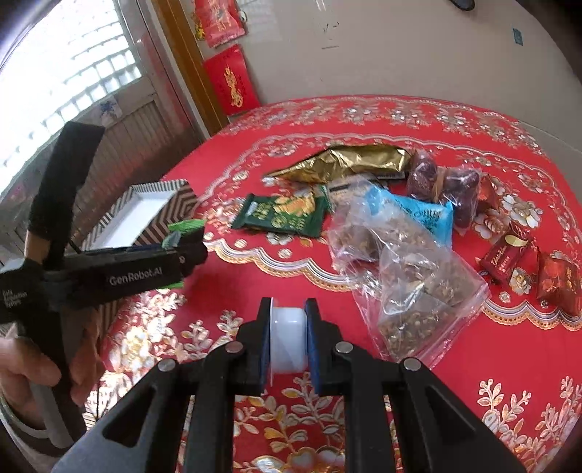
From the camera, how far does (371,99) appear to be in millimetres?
458

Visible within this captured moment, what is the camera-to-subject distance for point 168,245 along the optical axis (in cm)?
18.2

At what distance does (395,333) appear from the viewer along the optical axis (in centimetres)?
11.9

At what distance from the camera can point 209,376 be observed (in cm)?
5.8

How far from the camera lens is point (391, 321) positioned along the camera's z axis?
0.397 ft

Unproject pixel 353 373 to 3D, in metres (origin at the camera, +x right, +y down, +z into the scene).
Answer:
(0.021, 0.041, 0.061)

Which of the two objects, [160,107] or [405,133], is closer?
[405,133]

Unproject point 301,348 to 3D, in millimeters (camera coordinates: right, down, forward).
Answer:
(6, 47, 94)

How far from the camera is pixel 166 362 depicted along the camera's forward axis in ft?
0.200

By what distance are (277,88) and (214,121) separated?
28.3 cm

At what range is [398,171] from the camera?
0.647 ft

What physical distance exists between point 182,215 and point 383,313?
11.20 inches

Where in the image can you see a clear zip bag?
(411, 276)

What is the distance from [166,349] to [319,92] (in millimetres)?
709

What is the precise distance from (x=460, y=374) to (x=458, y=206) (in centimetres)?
13.0

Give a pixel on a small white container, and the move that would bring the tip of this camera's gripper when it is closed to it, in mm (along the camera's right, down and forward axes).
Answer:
(288,340), offset (-1, 6, -35)

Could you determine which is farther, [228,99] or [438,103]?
[228,99]

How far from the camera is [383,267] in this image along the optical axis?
0.462 ft

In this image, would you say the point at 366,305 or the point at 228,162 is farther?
the point at 228,162
